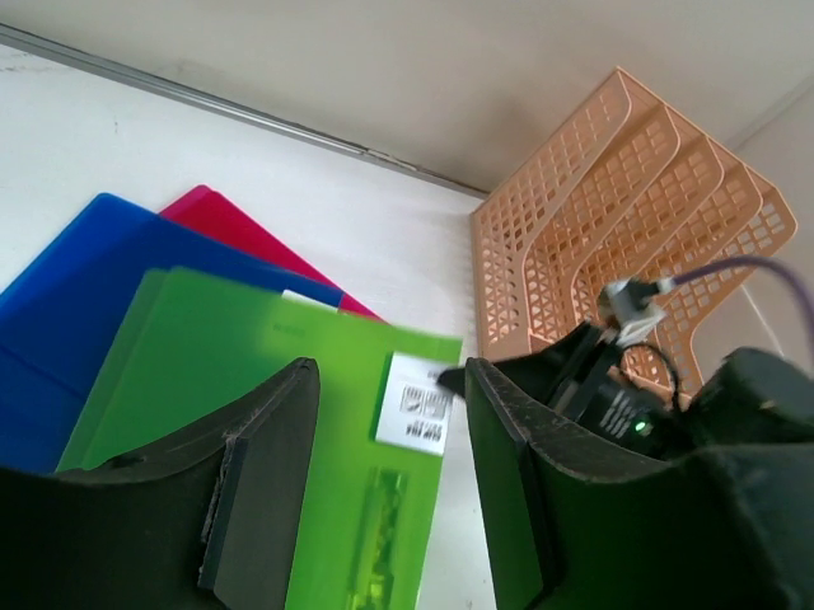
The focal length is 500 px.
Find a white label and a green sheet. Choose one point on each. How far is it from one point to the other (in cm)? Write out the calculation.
White label: pixel (416, 407), depth ≈ 35.5 cm
Green sheet: pixel (201, 337), depth ≈ 34.3 cm
Gap in the image plane ≈ 15.7 cm
Depth gap = 35.5 − 34.3 = 1.2 cm
Total distance = √(gap in the image plane² + depth gap²) = √(15.7² + 1.2²) = 15.7 cm
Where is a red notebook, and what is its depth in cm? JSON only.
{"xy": [201, 210], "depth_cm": 47.6}
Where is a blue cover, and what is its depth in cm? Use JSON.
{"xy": [64, 310], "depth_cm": 37.1}
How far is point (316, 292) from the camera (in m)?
0.47
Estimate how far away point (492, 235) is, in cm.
66.7
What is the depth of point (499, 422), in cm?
9.5
